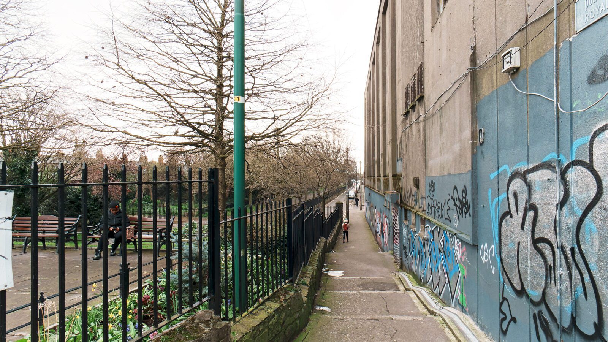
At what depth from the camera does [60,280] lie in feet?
5.93

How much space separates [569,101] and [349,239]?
64.6 ft

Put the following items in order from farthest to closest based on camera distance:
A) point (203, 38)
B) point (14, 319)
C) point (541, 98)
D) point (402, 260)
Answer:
point (402, 260), point (203, 38), point (14, 319), point (541, 98)

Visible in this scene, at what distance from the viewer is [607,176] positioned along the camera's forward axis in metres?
2.33

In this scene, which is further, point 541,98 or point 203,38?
point 203,38

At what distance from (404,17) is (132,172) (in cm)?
1017

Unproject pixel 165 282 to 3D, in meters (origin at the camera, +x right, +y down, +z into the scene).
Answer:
(-1.62, 1.30, 4.12)

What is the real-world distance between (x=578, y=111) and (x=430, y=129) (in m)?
5.05

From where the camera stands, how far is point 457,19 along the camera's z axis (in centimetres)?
570

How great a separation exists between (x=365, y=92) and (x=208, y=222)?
34974 mm

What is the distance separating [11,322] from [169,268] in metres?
2.75

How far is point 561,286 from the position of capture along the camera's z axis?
287 centimetres

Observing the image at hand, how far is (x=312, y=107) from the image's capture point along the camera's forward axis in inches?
330

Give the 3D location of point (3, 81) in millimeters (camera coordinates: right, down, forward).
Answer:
(-6822, -2030, 8000)

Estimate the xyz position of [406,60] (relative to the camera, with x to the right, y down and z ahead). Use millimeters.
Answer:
(3209, -3484, 11094)

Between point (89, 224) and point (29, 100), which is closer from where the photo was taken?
point (29, 100)

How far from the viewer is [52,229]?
323 inches

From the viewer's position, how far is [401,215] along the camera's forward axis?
1183 centimetres

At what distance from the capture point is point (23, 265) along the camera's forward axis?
6.64 metres

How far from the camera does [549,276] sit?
3037 mm

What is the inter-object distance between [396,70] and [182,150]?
926cm

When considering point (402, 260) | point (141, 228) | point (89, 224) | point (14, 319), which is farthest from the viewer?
point (89, 224)

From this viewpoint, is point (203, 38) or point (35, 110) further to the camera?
point (35, 110)
